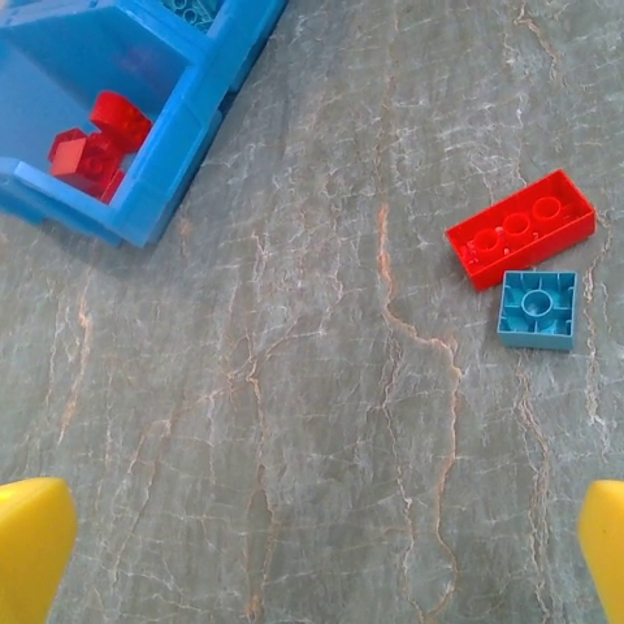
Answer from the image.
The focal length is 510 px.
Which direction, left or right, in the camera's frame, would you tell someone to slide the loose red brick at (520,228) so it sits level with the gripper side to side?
left
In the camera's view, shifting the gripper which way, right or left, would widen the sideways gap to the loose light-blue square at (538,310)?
left
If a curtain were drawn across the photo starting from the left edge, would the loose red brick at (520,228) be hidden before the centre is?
no
